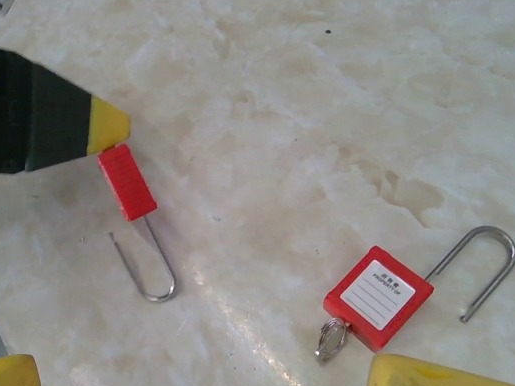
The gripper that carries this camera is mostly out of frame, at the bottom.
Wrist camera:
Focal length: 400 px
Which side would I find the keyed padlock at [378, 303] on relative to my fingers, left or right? right
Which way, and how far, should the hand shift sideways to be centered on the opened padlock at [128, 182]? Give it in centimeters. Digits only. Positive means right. -4.4
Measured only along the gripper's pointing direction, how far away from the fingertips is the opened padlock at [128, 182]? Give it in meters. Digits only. 0.160
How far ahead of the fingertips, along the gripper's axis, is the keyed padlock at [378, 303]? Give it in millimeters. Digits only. 103
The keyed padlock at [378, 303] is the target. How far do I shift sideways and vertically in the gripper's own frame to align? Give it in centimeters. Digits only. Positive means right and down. (9.6, 5.7)
